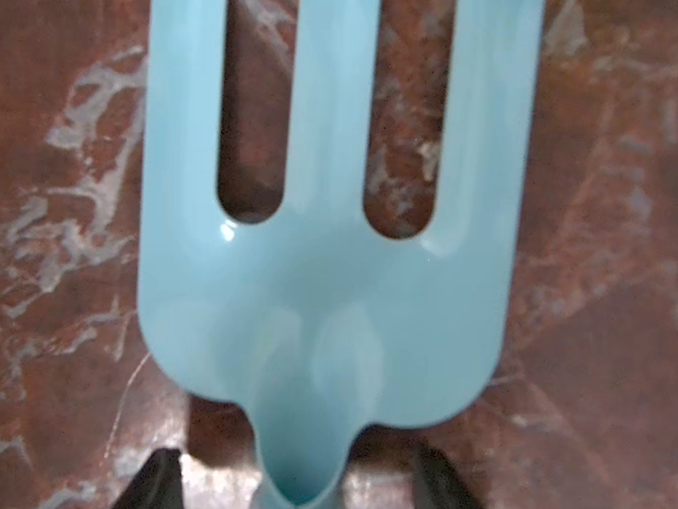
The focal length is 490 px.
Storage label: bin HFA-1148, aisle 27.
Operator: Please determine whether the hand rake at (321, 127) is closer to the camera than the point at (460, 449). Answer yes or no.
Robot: yes
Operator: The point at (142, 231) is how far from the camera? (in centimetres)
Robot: 8.6
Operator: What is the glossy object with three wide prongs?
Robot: A hand rake.
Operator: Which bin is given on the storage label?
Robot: The bin on the label is HFA-1148.
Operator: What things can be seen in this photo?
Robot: A hand rake, a marble surface and gripper tips.
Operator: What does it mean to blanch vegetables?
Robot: Boil them briefly, then cool them in ice water.
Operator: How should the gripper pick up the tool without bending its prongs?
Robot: Grip it by the narrow neck.
